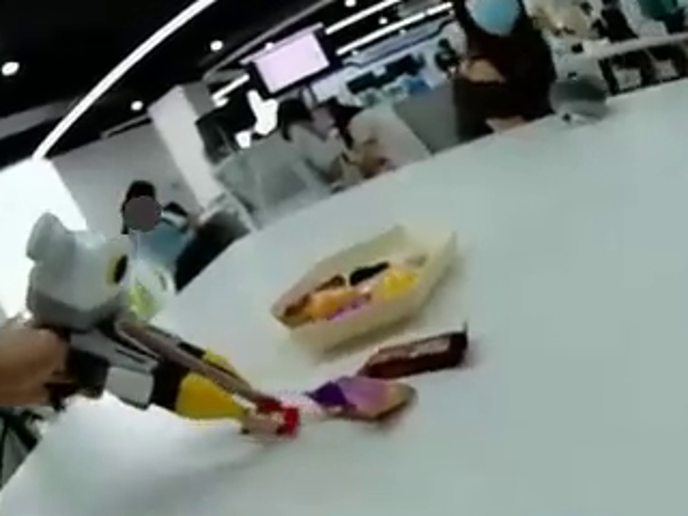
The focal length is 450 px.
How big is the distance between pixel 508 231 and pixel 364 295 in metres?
0.177

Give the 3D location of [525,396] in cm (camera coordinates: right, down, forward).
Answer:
(10.7, 8.0, 24.4)

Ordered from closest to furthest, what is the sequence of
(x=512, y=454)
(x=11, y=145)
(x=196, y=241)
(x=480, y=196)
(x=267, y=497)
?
(x=512, y=454), (x=267, y=497), (x=480, y=196), (x=196, y=241), (x=11, y=145)

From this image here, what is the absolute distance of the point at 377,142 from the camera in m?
2.045

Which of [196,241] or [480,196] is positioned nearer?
[480,196]

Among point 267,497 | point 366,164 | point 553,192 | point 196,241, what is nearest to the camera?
point 267,497

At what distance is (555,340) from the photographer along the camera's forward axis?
0.902 feet

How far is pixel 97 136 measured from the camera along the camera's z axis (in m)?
5.107

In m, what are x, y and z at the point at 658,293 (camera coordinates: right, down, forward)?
(0.216, 0.018, 0.259)

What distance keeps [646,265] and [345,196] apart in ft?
2.947

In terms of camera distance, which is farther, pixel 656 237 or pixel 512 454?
pixel 656 237

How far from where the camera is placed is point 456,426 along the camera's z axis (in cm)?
25.0

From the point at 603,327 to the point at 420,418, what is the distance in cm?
13.6

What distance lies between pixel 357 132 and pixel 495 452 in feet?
6.859

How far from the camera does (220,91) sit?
17.496 ft

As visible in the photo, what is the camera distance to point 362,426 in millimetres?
292

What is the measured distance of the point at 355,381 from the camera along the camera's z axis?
305mm

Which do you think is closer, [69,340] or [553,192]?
[69,340]

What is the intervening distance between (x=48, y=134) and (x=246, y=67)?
335.6 cm

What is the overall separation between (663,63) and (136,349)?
3.930 metres

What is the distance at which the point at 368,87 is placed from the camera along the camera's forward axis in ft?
16.057

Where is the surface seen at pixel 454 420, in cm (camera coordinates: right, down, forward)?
(6.7, 9.7, 25.5)

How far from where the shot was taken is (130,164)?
5.258 meters
